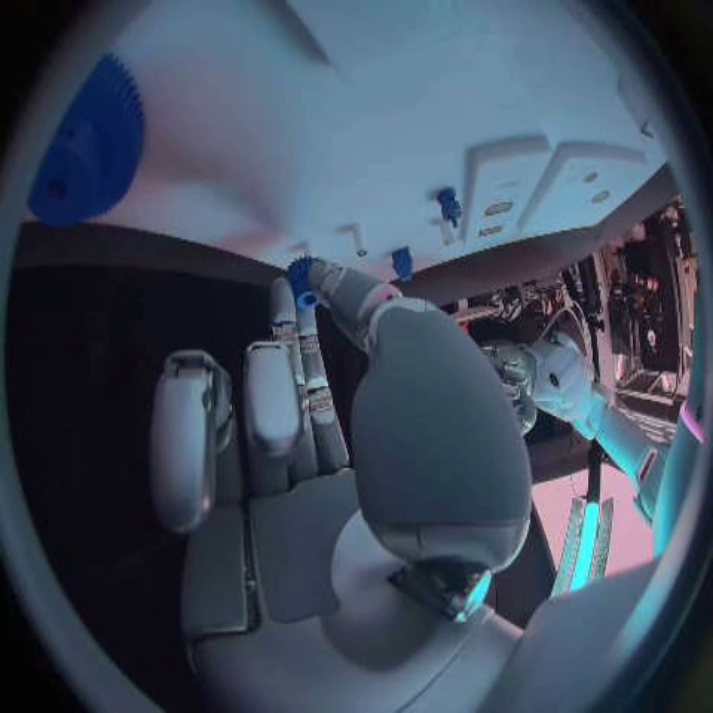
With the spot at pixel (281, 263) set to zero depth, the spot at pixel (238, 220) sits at -0.060 metres.
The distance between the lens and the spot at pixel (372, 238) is 0.154 metres.
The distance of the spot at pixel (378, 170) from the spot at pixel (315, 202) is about 0.039 metres.
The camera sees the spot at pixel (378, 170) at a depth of 0.088 metres.
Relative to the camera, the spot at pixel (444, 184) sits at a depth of 0.101 metres.
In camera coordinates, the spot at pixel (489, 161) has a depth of 0.073 metres.
